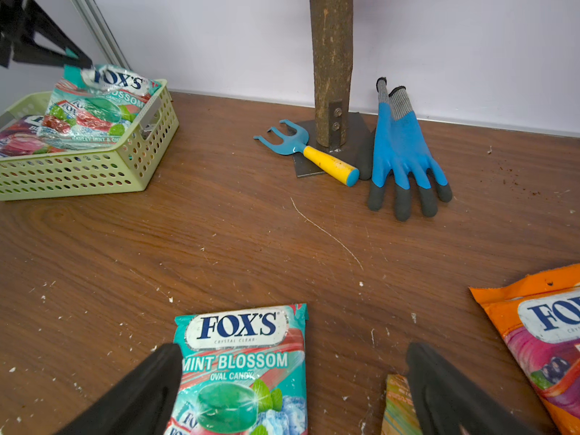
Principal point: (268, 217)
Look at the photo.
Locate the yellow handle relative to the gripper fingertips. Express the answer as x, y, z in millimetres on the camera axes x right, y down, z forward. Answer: (76, -119, 256)
